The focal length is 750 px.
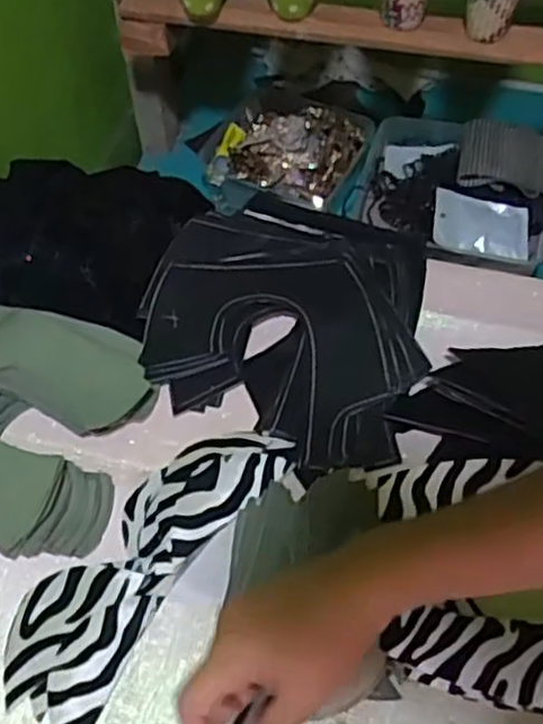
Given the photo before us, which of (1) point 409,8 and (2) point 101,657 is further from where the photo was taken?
(1) point 409,8

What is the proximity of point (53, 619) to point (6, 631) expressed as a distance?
1.21 inches

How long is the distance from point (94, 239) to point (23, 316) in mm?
85

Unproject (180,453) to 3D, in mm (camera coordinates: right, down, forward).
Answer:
(-67, 67, 559)

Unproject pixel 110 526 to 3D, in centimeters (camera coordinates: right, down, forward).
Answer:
(-11.2, 11.4, 53.0)

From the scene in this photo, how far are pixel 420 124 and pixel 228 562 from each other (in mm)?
576

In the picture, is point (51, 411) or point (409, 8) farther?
point (409, 8)

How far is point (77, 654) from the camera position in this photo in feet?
1.584

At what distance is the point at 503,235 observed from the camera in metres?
0.764

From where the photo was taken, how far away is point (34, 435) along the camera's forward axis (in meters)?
0.563

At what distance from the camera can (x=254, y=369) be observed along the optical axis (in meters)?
0.596

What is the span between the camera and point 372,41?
668 mm

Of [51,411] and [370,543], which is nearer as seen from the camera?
[370,543]

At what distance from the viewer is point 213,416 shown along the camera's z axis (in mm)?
575

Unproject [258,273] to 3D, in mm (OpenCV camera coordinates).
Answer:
(-11, -73, 610)

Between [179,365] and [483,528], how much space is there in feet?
0.910

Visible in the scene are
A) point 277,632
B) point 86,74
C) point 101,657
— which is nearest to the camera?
point 277,632

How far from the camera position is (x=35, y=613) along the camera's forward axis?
1.626 feet

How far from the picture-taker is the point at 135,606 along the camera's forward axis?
1.637 feet

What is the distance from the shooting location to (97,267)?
1.941ft

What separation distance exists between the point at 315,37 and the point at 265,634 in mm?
533

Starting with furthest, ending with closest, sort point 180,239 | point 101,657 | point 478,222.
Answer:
point 478,222, point 180,239, point 101,657

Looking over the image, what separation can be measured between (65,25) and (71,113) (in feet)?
0.328
